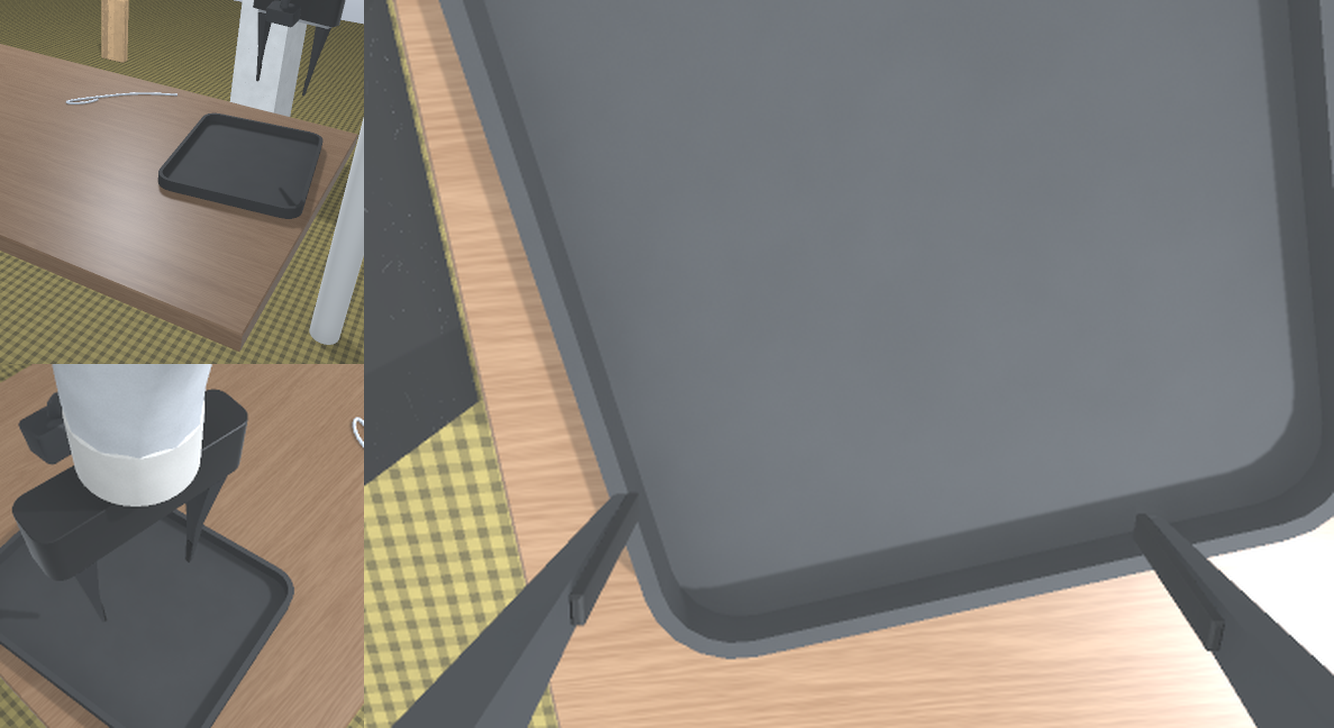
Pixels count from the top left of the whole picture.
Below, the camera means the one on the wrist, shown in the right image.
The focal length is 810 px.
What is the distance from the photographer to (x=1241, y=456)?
286 mm

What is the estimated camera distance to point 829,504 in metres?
0.288

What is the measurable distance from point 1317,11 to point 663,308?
216 mm

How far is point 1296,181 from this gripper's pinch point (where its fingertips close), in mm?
199

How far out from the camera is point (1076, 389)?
27.8cm

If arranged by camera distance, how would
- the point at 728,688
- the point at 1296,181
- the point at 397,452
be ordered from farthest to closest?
the point at 397,452 > the point at 728,688 > the point at 1296,181

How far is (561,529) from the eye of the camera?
291 millimetres

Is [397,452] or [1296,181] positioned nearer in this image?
[1296,181]

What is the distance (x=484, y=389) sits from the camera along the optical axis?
0.277 meters

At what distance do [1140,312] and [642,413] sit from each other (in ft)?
0.565

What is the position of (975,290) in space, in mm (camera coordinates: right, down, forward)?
(42, -24, 268)

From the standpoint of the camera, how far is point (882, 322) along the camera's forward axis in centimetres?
27.1

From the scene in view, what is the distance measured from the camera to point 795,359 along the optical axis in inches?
10.76

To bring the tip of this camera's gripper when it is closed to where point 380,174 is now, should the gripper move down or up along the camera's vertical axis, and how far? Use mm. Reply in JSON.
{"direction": "up", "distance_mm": 229}

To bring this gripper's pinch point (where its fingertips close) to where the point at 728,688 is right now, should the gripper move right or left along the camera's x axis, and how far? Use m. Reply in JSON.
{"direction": "left", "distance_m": 0.053}

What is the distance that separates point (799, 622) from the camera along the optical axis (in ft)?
0.943

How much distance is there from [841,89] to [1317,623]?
0.264m

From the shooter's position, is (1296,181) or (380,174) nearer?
(1296,181)

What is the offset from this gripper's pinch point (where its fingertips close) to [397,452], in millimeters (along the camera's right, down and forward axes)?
(-479, 65, 702)

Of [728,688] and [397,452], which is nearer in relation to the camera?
[728,688]

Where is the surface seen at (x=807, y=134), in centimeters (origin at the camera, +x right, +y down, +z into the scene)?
(-1.3, -7.2, 25.4)

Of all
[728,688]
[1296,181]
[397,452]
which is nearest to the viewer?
[1296,181]

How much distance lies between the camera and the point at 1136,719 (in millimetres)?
318

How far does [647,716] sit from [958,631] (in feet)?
0.408

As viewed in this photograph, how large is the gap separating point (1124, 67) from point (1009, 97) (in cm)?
3.6

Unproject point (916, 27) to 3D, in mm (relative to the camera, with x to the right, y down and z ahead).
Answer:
(21, -102, 246)

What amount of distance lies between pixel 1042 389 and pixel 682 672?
6.75 inches
